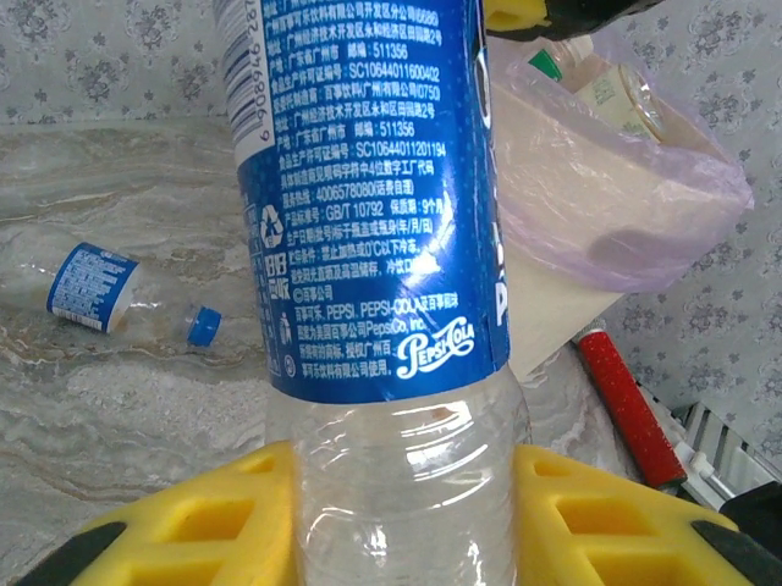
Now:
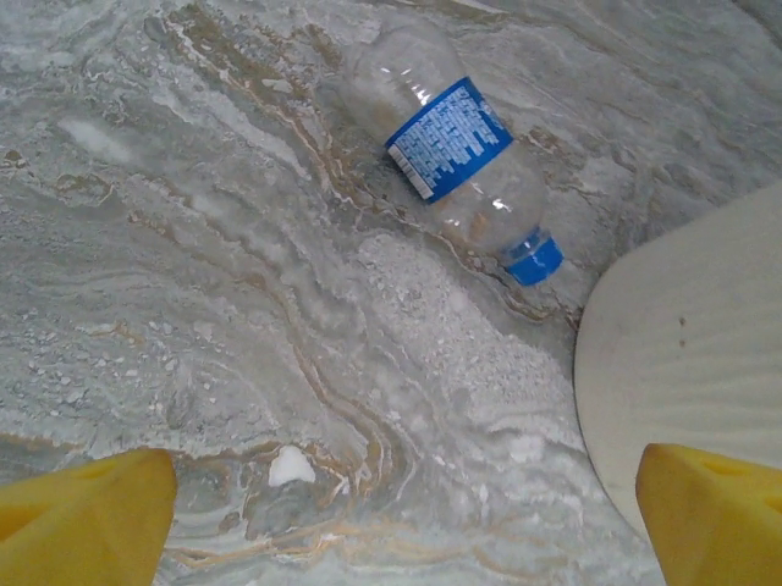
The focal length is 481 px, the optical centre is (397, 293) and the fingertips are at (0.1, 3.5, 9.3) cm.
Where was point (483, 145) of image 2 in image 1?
[115, 276]
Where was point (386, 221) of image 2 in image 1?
[82, 359]
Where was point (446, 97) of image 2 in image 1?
[70, 260]
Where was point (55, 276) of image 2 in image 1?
out of view
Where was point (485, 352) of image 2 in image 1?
[206, 401]
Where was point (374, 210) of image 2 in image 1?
[67, 357]
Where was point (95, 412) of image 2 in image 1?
out of view
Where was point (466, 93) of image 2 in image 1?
[85, 252]
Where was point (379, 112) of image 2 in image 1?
[37, 294]
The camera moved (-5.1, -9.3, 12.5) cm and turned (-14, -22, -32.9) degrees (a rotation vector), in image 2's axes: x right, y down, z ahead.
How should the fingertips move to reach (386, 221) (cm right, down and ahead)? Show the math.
In image 1: (82, 359)
Lens distortion: small
Corrected for the turn = (82, 359) rotated by (14, 22, 32.9) degrees = (332, 132)
Shift in y = 132 - 221 = -89 px
Pixels from centre = 132 - 293 = -161 px
Depth = (focal length × move down - pixels from centre × move ahead) / shift = (481 × (-9.3) - (-161) × 12.5) / (-89) = (-4473.3 - (-2012.5)) / (-89) = -2460.8 / (-89) = 27.6 cm
Right of the camera = (x - centre x) × depth / focal length = (386 - 397) × 27.6 / 481 = -0.6 cm
Down from the camera = (y - centre y) × depth / focal length = (221 - 293) × 27.6 / 481 = -4.1 cm
From the fingertips = (right, down, depth) - fingertips = (-0.6, -4.1, 27.6) - (0.1, 3.5, 9.3) = (-0.7, -7.6, 18.3) cm
Would closing now pinch that exact spot? no
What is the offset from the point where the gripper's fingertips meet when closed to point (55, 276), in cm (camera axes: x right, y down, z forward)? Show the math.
In image 1: out of view, so can't triangulate
Depth ≈ 20.5 cm
Right of the camera ≈ -14.8 cm
Down from the camera ≈ -0.7 cm
From the fingertips = (right, down, depth) - fingertips = (-14.8, -0.7, 20.5) - (0.1, 3.5, 9.3) = (-14.9, -4.2, 11.2) cm
Would closing now pinch that exact spot? no
